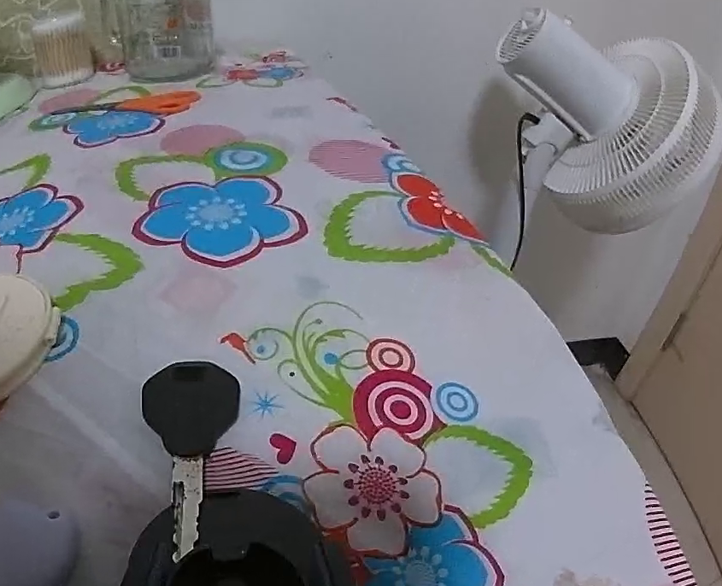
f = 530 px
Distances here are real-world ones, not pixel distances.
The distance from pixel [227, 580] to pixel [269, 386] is 71 mm.
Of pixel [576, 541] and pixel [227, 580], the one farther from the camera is pixel [576, 541].
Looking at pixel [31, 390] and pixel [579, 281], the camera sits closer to pixel [31, 390].
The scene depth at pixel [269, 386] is 166 mm.
